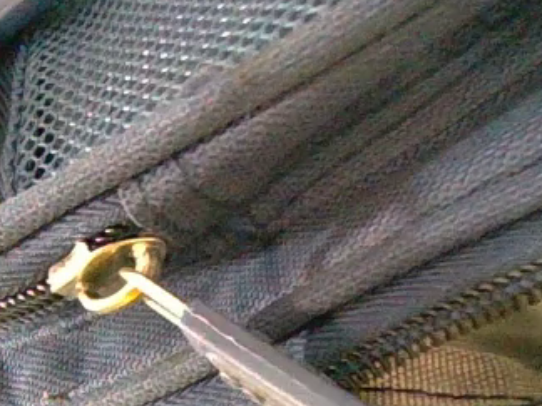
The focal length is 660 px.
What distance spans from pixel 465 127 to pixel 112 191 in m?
0.048

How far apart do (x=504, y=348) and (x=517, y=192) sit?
2.2cm

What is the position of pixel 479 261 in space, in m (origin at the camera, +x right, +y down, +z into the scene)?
(0.027, 0.008, 0.084)

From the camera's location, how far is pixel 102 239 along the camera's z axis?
0.303 ft

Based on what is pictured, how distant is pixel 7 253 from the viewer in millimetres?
93

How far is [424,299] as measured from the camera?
0.085 metres

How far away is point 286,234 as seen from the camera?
94mm

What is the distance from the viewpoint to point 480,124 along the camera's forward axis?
0.287 feet

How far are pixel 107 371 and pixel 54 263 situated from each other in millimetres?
19

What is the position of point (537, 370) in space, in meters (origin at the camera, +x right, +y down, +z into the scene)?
(0.038, 0.024, 0.090)

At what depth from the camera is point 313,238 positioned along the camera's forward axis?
92mm

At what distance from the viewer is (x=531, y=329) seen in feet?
0.285

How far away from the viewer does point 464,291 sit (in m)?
0.084

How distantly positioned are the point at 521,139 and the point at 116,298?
0.058 meters

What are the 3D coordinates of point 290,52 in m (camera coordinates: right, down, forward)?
(0.002, -0.018, 0.082)

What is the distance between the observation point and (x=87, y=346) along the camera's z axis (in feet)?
0.330

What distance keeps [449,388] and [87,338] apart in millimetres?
54

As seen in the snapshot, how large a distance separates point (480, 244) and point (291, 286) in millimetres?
26
